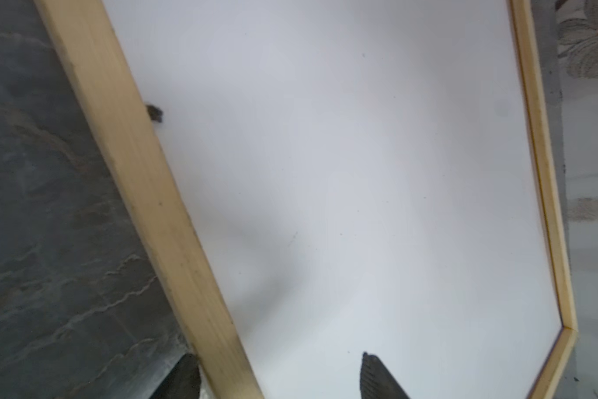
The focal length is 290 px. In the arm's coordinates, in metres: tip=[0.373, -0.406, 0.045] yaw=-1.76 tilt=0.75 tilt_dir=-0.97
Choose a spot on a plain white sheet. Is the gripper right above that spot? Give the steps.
Plain white sheet: at (323, 61)
Going straight down, the gripper lands at: (252, 350)
Gap right in the picture ≈ 0.033 m
Gap up in the picture ≈ 0.108 m
Picture right, in the arm's axes = (cos(yaw), sin(yaw)) = (cos(-1.76), sin(-1.76)) = (-0.188, -0.982)
Picture up, in the arm's axes = (-sin(yaw), cos(yaw)) = (0.982, -0.188)
Move = gap right · picture right + gap up · picture up = 0.033 · (-0.188, -0.982) + 0.108 · (0.982, -0.188) = (0.100, -0.053) m
Target = tip + move = (0.373, -0.406) + (0.100, -0.053) = (0.473, -0.459) m
Distance to move = √(0.100² + (-0.053)²) = 0.113 m
Lined up (within 0.02 m)? 0.113 ≥ 0.02, so no
